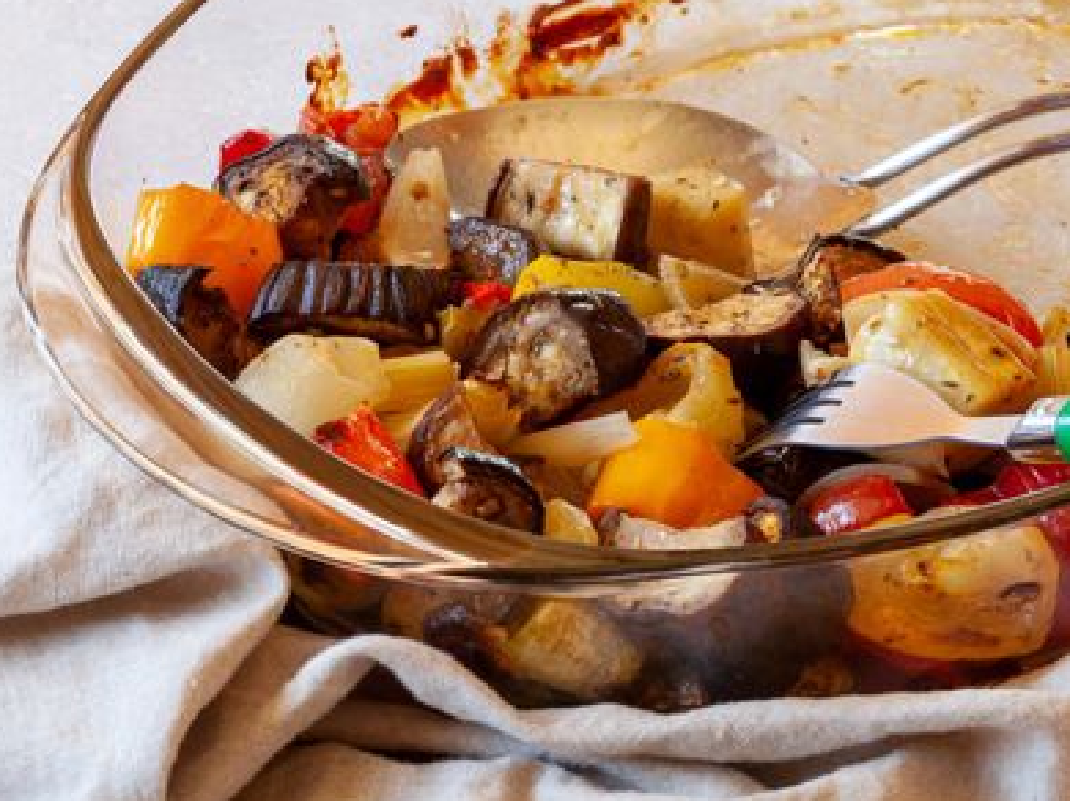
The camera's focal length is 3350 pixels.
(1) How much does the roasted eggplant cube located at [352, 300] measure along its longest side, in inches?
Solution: 1.7 inches
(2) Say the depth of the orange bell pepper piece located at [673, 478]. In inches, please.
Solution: 26.9 inches
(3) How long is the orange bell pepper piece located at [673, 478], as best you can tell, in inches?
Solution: 1.3 inches
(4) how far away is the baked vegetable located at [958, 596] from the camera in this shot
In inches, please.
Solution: 25.1 inches
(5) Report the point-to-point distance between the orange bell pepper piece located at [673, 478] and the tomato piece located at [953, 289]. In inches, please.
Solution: 3.9 inches
